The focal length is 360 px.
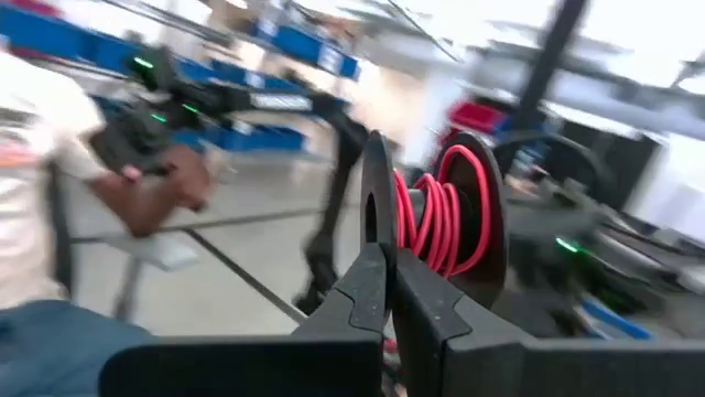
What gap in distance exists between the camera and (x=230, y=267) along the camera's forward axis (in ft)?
7.25

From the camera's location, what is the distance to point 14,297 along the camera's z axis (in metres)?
0.66

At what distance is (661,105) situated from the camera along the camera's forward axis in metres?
3.64

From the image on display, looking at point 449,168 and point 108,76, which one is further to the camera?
point 108,76

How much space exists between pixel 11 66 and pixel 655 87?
4850mm

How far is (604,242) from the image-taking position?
0.30 metres

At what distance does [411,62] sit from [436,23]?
22.29 inches

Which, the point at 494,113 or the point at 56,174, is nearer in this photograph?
the point at 56,174

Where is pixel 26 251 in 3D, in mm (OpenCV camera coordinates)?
(-649, 102, 701)

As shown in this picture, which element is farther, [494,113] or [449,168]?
[494,113]

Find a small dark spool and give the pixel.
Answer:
(442,210)

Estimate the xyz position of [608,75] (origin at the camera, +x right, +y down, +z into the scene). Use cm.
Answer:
(272.4, -133.8, 378.0)

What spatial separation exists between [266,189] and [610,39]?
12.388ft

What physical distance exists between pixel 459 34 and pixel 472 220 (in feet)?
16.42

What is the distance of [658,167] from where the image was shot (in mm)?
3684

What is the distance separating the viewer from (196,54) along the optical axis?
10.758 ft

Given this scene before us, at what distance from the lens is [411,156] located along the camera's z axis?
513.8 cm

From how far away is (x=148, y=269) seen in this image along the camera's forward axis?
1.94 meters
